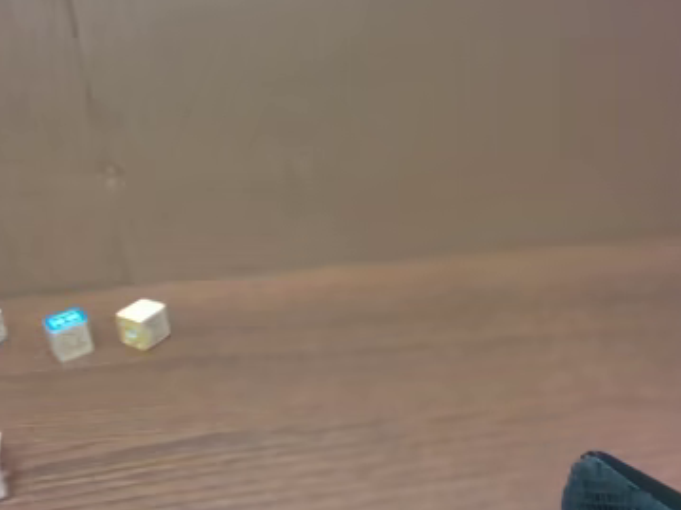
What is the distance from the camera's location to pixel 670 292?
1.802 ft

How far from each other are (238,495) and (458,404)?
158mm

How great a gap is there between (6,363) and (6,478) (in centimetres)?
15.6

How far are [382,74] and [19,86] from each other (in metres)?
0.340

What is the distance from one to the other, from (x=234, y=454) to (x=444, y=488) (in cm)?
12.8

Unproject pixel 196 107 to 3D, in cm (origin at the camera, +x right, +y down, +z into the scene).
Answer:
(-13.7, -14.0, 57.3)

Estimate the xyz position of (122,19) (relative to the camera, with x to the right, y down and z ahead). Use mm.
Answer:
(-197, -213, 535)

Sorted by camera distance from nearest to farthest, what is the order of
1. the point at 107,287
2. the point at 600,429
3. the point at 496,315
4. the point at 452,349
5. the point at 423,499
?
the point at 423,499
the point at 600,429
the point at 452,349
the point at 496,315
the point at 107,287

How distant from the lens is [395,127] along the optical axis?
1.972ft

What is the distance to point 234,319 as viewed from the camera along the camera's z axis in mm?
545

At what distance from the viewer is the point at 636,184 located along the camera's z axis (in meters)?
0.649

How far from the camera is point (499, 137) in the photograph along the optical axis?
0.615m

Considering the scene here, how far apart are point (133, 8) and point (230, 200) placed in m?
0.198

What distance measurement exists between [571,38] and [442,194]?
0.592 feet

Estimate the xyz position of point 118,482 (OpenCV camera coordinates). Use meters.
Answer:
(-0.135, 0.139, 0.362)

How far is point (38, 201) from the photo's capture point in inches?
23.37

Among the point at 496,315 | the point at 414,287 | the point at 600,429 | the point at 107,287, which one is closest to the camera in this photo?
the point at 600,429

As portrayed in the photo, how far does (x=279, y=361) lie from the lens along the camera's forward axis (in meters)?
0.478

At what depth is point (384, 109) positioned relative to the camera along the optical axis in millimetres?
593

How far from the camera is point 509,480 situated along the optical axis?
0.356 metres

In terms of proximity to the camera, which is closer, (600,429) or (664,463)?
(664,463)

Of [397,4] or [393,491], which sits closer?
[393,491]
